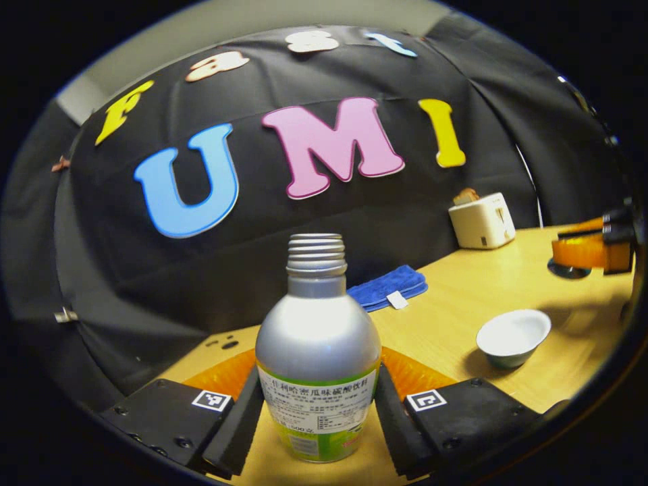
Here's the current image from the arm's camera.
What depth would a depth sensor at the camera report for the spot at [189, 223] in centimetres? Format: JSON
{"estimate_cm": 46.4}
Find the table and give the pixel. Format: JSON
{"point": [468, 298]}
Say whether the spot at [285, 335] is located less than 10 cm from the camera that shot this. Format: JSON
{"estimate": true}
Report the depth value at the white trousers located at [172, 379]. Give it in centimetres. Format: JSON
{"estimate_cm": null}
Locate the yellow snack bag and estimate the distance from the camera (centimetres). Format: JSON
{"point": null, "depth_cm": null}
